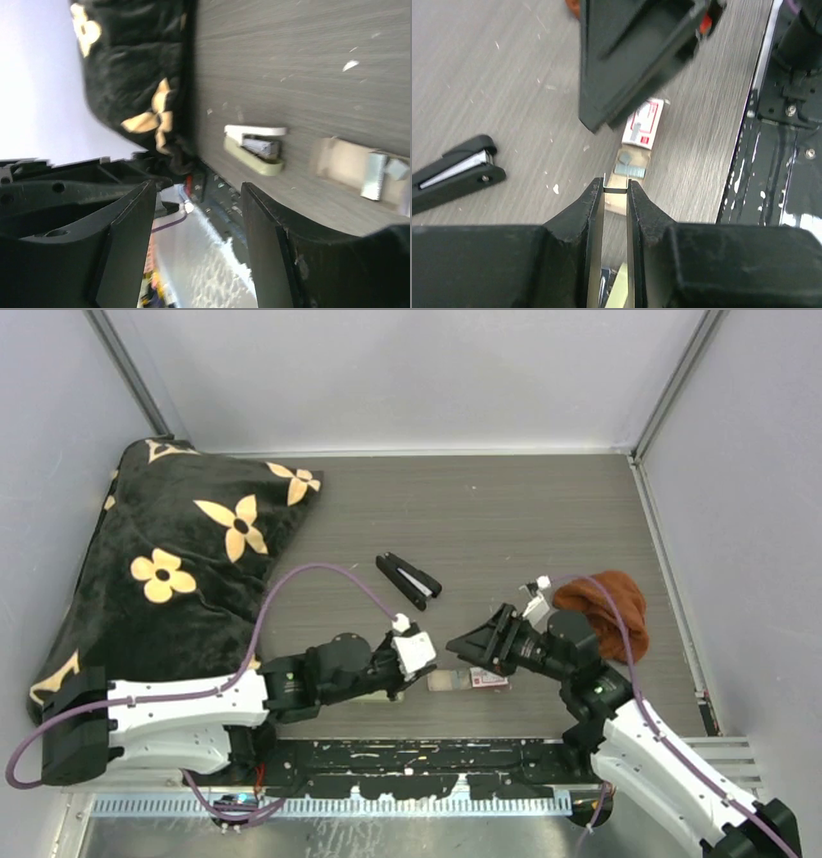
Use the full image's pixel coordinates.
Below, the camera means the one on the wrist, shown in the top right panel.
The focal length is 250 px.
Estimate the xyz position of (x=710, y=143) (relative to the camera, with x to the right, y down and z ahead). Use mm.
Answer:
(115, -14, 309)

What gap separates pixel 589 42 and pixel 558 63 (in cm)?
27.6

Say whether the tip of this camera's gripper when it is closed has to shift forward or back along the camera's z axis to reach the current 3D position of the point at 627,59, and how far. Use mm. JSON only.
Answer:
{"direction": "back", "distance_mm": 19}

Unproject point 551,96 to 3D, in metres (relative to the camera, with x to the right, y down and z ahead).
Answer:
(-0.095, -0.085, 0.364)

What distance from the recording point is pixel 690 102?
1.086 ft

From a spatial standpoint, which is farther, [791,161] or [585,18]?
[791,161]

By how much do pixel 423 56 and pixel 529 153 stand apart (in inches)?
11.30

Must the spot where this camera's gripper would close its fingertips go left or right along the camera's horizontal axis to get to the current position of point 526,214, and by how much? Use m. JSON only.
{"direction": "left", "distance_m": 0.110}

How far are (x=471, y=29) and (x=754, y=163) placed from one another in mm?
495

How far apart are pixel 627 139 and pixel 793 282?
11.20 inches

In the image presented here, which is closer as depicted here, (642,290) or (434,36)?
(642,290)

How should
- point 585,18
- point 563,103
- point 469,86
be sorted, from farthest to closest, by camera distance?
point 469,86
point 563,103
point 585,18

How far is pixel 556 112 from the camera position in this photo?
0.354 m

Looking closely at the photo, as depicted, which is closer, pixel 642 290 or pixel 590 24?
pixel 642 290

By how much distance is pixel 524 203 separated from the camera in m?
0.316

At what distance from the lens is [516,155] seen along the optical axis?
1.116ft

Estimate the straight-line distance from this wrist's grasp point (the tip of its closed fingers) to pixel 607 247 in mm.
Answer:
162

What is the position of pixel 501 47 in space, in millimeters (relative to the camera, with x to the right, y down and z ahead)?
(-190, -176, 410)

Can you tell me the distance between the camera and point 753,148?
299mm

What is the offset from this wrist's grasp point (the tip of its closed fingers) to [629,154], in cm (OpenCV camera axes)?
(1.7, -1.7, 16.3)

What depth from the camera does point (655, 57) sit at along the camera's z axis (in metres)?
0.125

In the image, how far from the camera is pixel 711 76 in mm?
340

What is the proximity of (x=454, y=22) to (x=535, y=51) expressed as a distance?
18.3 cm

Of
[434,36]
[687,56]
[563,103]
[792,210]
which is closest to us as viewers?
[687,56]

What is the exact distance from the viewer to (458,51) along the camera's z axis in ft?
1.380

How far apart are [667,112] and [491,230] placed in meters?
0.315

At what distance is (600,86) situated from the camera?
134 mm
